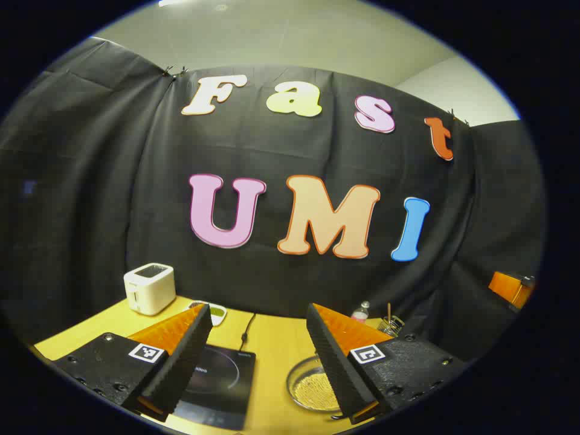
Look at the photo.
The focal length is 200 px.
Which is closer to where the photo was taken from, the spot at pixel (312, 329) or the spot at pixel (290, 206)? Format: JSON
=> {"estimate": "spot at pixel (312, 329)"}
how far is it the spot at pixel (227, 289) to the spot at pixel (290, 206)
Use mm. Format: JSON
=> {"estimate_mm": 465}
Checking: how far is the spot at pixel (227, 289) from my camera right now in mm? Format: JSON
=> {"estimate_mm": 719}
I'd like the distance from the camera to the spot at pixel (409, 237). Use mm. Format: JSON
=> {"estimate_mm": 791}
